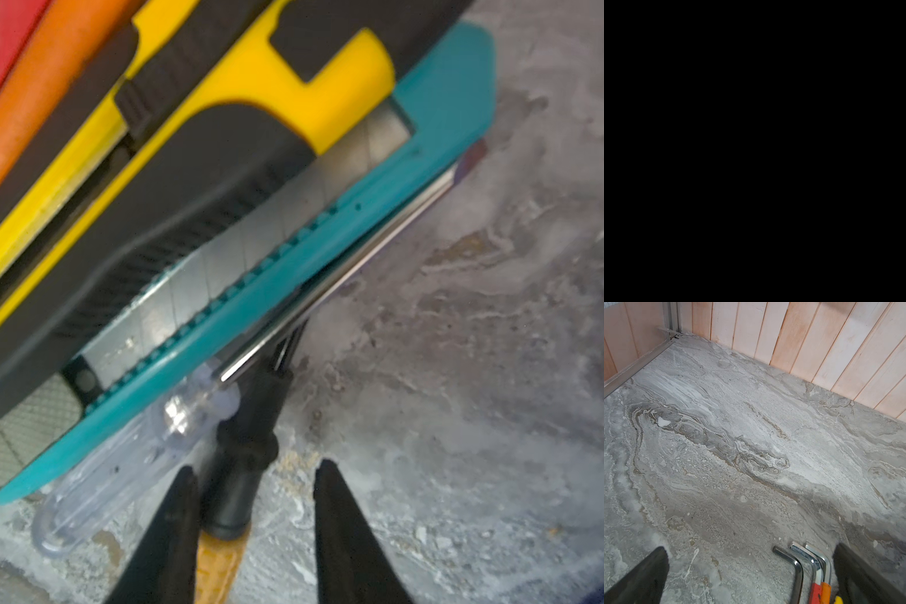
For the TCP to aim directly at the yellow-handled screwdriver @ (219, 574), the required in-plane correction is 1 centimetre left and 2 centimetres down.
